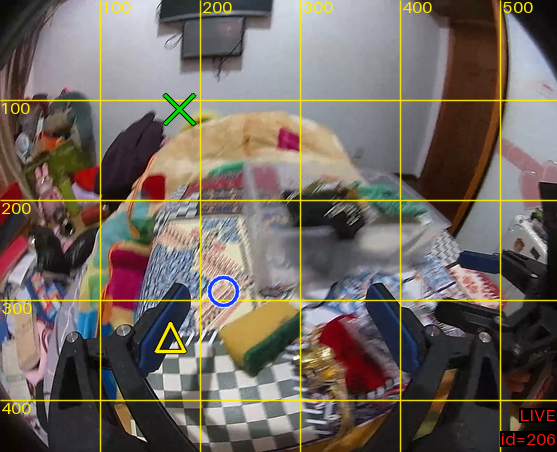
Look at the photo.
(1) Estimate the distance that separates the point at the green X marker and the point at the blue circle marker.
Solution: Roughly 147.6 centimeters.
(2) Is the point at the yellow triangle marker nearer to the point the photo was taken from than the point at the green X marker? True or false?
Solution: true
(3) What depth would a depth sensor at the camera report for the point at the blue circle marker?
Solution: Around 20.2 centimeters.
